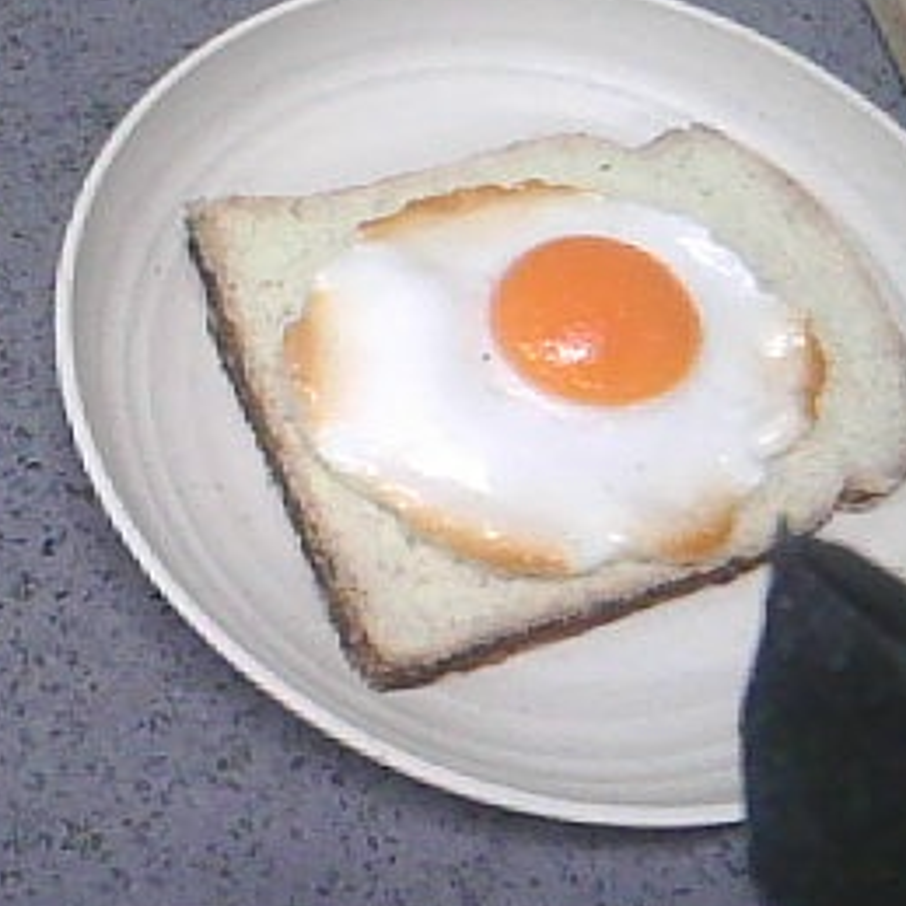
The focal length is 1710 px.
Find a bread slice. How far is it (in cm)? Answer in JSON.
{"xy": [418, 613], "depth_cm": 30.8}
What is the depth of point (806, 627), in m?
0.097
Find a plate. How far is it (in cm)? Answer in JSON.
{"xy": [379, 75], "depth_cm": 39.5}
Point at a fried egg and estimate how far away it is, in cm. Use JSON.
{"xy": [543, 369], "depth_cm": 33.1}
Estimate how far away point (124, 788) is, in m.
0.301
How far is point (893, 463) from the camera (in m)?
0.340
